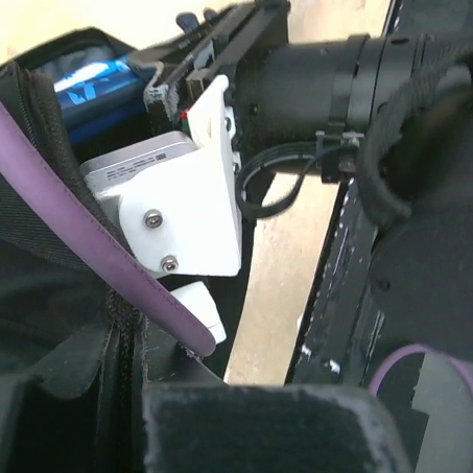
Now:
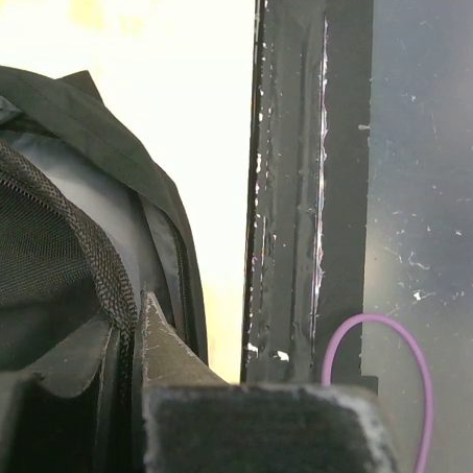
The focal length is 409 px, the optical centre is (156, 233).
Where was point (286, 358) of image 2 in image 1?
[337, 369]
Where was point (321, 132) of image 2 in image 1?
hidden
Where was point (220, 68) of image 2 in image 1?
hidden
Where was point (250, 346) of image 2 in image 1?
[304, 348]
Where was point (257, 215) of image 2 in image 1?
[340, 226]
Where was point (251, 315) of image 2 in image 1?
[311, 319]
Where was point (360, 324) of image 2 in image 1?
[420, 355]
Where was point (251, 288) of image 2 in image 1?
[317, 293]
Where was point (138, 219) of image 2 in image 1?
hidden
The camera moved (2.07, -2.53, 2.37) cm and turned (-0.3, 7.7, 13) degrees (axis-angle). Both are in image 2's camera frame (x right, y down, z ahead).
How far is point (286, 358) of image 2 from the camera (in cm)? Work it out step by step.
Match in image 1: (337, 369)
Lens distortion: small
Corrected for the turn = (337, 369) rotated by (0.3, -7.7, -13) degrees = (299, 324)
Disparity in y = 324 − 358 = -34 px
Pixels from centre = 324 − 233 = 91 px
Depth = (focal length × move down − pixels from centre × move ahead) / disparity = (409 × (-2.53) − 91 × 2.37) / (-34) = (-1034.77 − 215.67) / (-34) = -1250.44 / (-34) = 36.8 cm
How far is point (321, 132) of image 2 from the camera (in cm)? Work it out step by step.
Match in image 1: hidden, so can't triangulate
Estimated depth ≈ 38.6 cm
